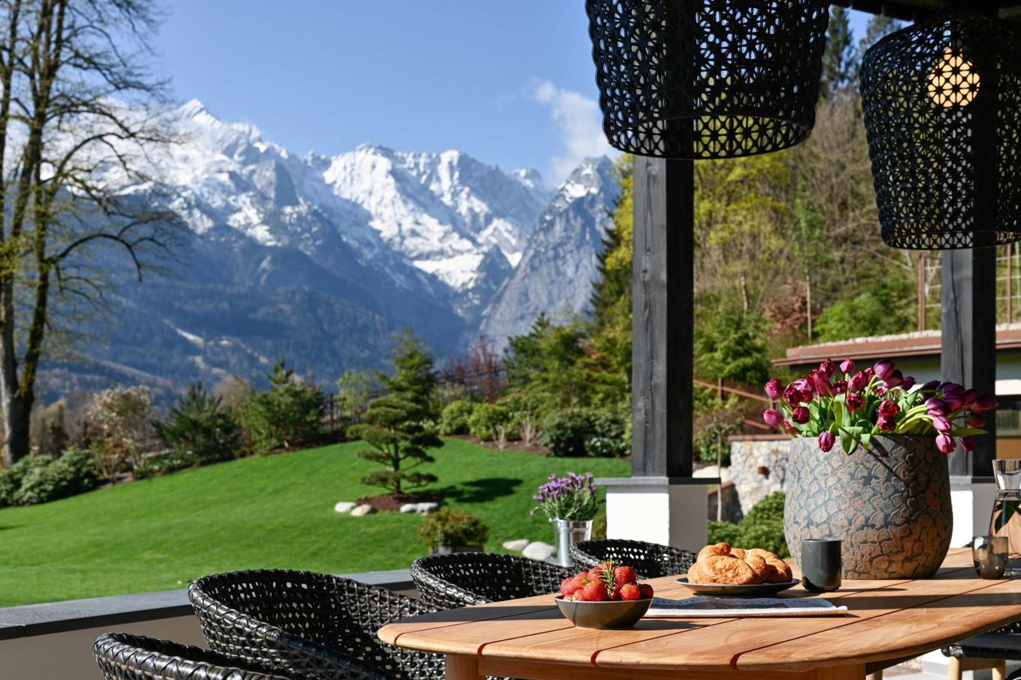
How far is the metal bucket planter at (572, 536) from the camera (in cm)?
425.8
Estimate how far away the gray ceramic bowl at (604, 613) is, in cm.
162.1
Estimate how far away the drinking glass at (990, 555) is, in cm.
230.1
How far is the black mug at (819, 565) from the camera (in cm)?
205.3
